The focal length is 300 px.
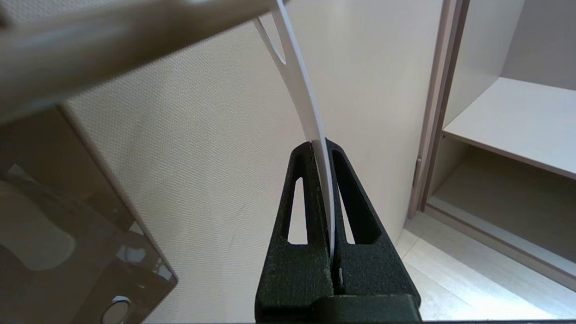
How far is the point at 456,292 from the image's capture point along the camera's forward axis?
0.959m

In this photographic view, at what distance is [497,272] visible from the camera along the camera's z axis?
0.987m

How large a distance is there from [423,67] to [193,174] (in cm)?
69.2

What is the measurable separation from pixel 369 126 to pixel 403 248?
2.468 ft

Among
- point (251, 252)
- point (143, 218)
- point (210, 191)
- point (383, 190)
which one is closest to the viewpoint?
point (143, 218)

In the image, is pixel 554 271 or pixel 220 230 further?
pixel 554 271

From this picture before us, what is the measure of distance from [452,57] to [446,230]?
644 millimetres

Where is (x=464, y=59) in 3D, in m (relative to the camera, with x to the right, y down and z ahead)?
(0.501, -0.292, 0.852)

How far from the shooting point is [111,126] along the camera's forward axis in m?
0.154

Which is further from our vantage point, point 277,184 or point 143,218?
point 277,184

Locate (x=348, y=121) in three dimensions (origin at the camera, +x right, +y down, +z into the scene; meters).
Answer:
(0.084, -0.056, 0.422)

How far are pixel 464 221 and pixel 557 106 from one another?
19.00 inches

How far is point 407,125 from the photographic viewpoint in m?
0.748

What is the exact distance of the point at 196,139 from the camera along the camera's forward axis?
0.204m

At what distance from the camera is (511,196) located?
1139mm

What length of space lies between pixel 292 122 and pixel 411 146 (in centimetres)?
66.0

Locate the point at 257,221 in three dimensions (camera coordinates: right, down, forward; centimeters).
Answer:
(-3.0, 5.9, 29.5)

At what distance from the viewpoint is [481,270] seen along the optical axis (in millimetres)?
1000

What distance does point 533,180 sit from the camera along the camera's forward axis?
3.884ft

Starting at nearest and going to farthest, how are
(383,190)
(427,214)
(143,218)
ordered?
(143,218)
(383,190)
(427,214)

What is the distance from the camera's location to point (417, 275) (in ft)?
3.321

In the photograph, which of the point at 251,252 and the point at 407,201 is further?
the point at 407,201

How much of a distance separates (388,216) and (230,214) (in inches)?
27.25
